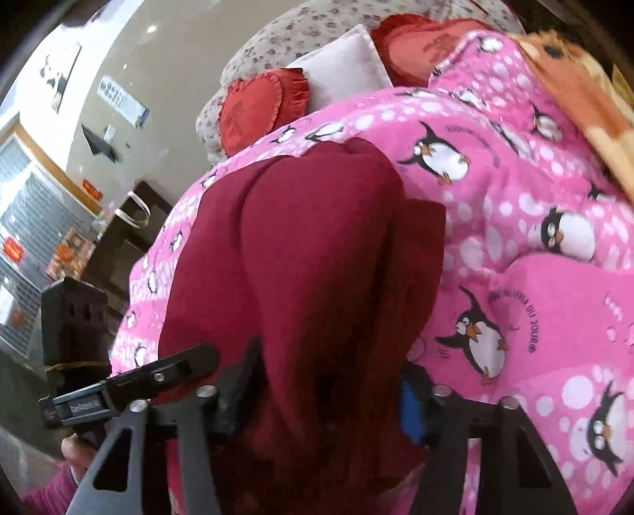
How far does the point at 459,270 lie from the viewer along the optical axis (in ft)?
0.434

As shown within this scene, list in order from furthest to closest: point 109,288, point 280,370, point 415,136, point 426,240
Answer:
point 109,288 > point 415,136 > point 426,240 > point 280,370

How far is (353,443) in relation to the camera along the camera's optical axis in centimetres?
8.9

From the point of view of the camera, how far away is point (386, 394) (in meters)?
0.092

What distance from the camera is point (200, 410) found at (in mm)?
63

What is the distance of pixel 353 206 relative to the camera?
93mm

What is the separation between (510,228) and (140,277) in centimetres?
62.0

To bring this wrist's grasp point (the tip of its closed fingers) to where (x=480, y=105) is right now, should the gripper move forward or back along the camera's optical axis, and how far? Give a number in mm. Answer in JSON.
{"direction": "forward", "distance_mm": 64}

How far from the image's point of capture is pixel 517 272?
0.108 meters

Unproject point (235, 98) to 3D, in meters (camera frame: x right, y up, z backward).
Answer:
(-0.263, 0.573, -0.576)

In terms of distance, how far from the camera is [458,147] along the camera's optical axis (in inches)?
5.18

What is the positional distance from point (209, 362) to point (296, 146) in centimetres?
21.2

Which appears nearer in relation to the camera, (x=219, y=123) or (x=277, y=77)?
(x=277, y=77)

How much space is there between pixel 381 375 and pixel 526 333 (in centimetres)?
8.2

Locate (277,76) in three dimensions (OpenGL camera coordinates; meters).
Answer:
(-0.108, 0.533, -0.461)

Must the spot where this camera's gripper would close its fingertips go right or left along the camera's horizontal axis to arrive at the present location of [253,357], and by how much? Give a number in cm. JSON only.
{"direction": "left", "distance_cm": 2.8}

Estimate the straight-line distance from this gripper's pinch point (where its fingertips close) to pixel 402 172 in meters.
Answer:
0.128

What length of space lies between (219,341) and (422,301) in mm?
118

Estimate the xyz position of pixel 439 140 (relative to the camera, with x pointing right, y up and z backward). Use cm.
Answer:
(8.7, 10.2, -13.9)

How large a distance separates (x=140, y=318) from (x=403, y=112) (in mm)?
514

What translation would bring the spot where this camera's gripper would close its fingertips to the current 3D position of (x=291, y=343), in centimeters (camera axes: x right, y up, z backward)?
(-1.1, 1.4, 4.1)

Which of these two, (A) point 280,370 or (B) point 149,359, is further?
(B) point 149,359

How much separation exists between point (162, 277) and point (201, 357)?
0.990ft

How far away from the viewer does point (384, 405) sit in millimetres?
91

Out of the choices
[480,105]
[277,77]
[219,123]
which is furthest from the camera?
[219,123]

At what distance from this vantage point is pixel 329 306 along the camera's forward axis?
0.091 m

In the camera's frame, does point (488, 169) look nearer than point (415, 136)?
Yes
